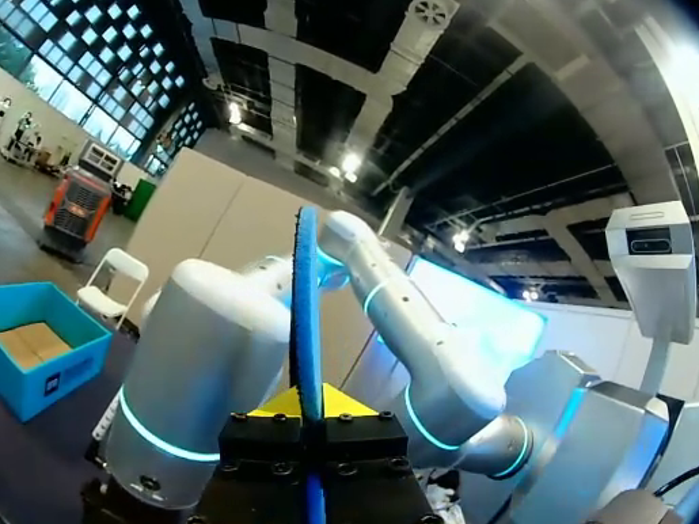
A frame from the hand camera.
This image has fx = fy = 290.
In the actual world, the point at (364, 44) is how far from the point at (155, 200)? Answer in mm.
3854
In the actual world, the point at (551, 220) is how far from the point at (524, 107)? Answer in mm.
2526
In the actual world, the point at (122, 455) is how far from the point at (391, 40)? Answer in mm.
4857
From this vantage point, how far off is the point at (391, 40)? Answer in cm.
336.9
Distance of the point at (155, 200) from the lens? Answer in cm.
219.2
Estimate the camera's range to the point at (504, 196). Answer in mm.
5288
